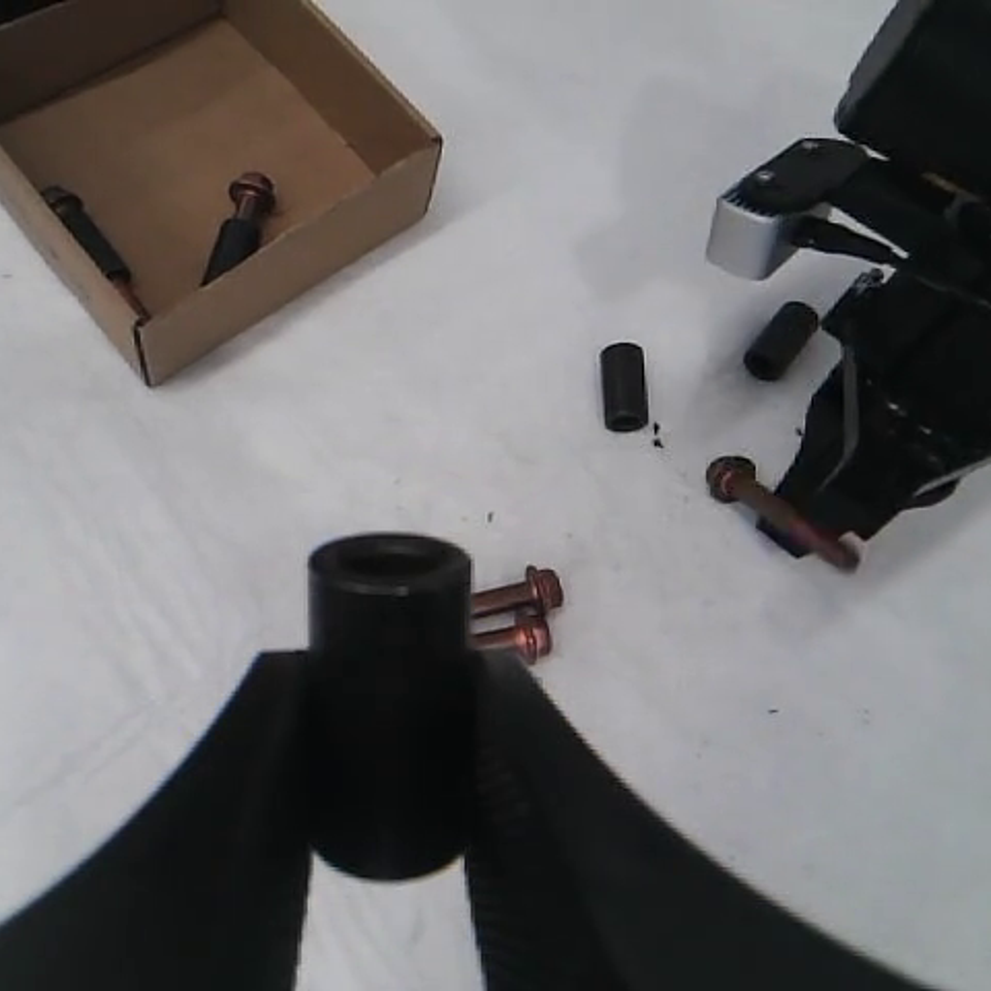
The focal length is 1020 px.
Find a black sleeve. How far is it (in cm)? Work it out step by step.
Location: (391, 692)
Endpoints: (389, 533), (389, 880)
Span in the image = 880 − 533 = 347 px
True span ≈ 3.7 cm
Distance from the camera = focal length × true span ÷ span in the image = 1020 × 3.7 ÷ 347 = 10.9 cm
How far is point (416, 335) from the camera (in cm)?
41.8
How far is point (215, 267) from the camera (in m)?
0.404
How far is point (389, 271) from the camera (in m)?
0.429
